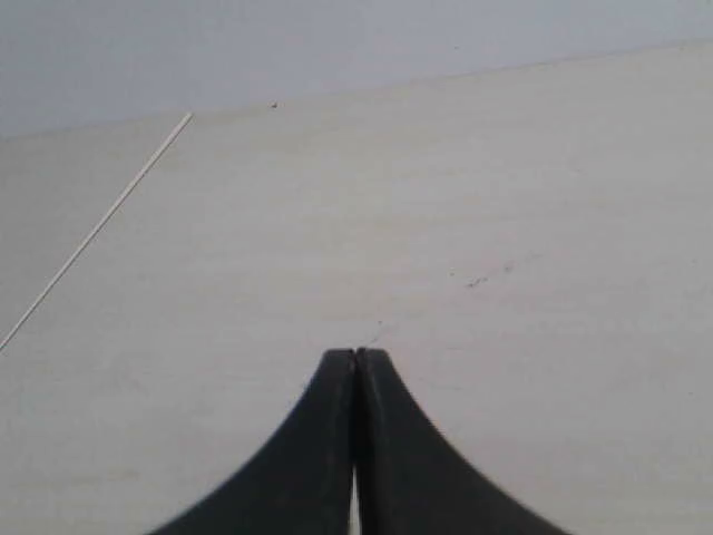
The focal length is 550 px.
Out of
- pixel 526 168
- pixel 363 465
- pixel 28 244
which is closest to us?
pixel 363 465

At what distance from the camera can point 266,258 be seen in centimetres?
44.5

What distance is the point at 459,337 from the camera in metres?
0.338

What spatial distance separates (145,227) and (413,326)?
0.301 m

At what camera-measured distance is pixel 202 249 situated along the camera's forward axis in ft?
1.564

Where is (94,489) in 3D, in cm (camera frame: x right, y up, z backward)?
(-14.4, -13.7, -30.7)

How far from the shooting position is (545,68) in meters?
0.621

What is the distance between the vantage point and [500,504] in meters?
0.065

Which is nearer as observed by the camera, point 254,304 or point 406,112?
point 254,304

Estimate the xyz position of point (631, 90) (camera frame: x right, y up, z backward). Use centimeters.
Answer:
(26.8, 14.7, -53.7)

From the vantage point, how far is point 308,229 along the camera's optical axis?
1.527ft

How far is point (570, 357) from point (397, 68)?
0.446m

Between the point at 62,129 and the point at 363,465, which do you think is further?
the point at 62,129

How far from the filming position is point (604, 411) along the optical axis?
0.917 feet

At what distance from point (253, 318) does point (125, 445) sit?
0.112 meters

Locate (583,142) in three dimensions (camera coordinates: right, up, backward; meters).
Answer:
(0.200, 0.088, -0.484)

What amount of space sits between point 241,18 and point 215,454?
0.508 meters

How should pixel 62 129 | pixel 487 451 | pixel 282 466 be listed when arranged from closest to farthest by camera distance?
pixel 282 466 → pixel 487 451 → pixel 62 129

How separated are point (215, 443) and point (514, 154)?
1.125 ft

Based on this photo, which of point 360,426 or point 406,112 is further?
point 406,112

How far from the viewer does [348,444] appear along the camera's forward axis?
8.4cm

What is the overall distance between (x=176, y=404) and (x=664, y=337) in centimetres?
28.9

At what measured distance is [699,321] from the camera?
31.1cm
